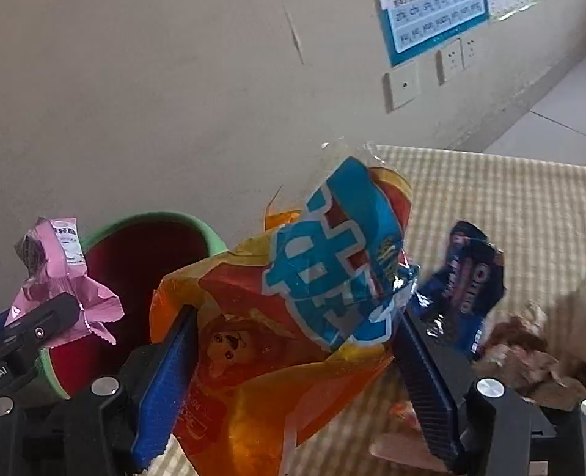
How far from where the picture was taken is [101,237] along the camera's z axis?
41.7 centimetres

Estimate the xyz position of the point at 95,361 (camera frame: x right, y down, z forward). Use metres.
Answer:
(-0.252, 0.160, 0.415)

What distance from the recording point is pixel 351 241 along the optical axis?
100 mm

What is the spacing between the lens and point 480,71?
2.767ft

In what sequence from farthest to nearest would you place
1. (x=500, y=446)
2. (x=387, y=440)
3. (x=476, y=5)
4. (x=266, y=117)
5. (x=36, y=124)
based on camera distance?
(x=476, y=5), (x=266, y=117), (x=36, y=124), (x=387, y=440), (x=500, y=446)

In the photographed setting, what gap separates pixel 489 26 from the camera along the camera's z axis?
775 millimetres

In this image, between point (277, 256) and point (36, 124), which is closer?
point (277, 256)

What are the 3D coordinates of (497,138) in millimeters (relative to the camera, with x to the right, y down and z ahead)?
(647, -309, 1030)

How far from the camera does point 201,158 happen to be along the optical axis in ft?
1.882

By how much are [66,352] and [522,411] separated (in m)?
0.448

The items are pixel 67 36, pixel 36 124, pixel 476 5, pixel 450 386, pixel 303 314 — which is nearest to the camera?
pixel 450 386

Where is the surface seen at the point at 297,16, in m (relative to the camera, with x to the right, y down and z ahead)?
(0.006, -0.353, 0.526)

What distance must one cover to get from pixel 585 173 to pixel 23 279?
0.780m

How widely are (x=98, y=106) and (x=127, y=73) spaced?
2.38 inches

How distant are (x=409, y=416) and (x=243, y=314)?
0.147 metres

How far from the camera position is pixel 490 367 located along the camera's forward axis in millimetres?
178

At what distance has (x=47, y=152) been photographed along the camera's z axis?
0.431 m

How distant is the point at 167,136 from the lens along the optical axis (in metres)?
0.523

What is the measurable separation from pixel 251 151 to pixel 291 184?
0.376 ft

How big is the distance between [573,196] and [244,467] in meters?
0.360

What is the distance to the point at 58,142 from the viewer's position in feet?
1.426

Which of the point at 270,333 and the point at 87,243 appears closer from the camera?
the point at 270,333

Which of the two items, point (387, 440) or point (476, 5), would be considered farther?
point (476, 5)
